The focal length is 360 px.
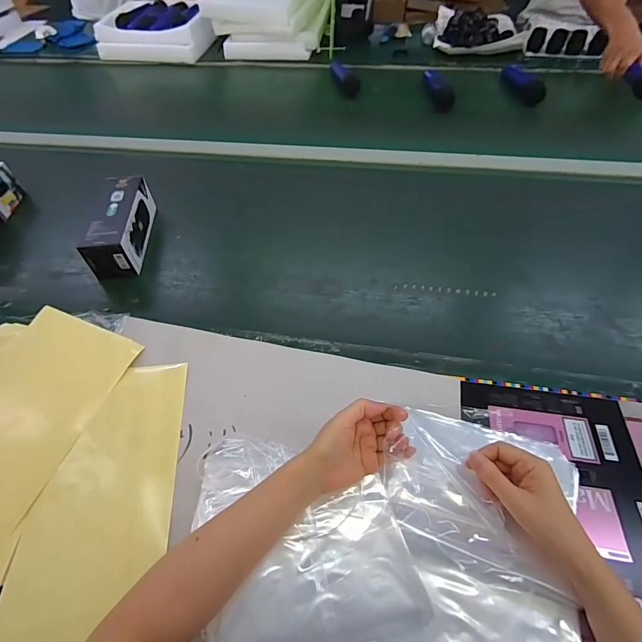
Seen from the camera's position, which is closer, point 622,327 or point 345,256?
point 622,327

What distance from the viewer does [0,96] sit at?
124.3 centimetres

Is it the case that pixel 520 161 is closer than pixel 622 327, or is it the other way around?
pixel 622 327

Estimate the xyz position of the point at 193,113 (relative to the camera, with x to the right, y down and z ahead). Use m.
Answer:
(-0.491, -0.794, 1.363)

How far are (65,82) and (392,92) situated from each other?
1.198 metres

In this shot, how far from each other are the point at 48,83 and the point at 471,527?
1.841 m

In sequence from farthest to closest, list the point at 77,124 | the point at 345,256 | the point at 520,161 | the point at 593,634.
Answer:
the point at 77,124
the point at 345,256
the point at 520,161
the point at 593,634

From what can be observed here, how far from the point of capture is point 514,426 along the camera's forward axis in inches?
18.11

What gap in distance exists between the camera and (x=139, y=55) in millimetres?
1243

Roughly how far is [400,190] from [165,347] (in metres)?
0.649

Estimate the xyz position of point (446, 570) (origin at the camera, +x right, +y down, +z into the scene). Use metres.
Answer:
(0.125, 0.253, 0.372)

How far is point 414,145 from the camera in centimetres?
116.4

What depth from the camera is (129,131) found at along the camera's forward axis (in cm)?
133.5

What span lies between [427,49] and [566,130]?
52.2 cm

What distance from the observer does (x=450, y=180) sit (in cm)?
82.0

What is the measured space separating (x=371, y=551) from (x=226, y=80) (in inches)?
58.97

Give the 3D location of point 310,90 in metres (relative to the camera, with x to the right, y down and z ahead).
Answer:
(-0.040, -0.784, 1.237)

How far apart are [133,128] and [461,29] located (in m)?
1.198

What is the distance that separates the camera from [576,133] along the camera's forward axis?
1226 millimetres

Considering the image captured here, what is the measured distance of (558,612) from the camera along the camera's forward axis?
13.96 inches

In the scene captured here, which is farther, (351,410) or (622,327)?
(622,327)

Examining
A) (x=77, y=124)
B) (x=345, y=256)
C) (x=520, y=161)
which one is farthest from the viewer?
(x=77, y=124)

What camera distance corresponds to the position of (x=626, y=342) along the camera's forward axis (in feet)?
1.767
